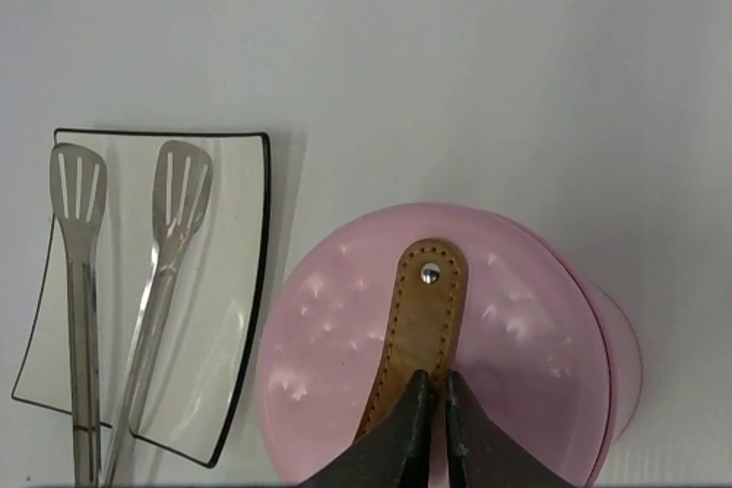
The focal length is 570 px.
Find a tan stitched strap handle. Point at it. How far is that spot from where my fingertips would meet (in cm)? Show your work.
Where the fingertips would meet: pixel (437, 386), depth ≈ 14.9 cm
Tan stitched strap handle: pixel (428, 294), depth ≈ 16.0 cm
Forward = object depth - fingertip depth = 16.0 - 14.9 = 1.1 cm
Right of the fingertips ≈ -0.2 cm
Down from the fingertips ≈ -2.4 cm
Straight-line distance = sqrt(forward^2 + right^2 + down^2) = sqrt(1.1^2 + (-0.2)^2 + (-2.4)^2) = 2.6 cm
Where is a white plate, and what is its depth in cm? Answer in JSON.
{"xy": [218, 294], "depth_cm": 38.5}
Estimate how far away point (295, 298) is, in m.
0.180
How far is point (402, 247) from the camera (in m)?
0.167
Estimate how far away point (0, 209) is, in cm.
49.8
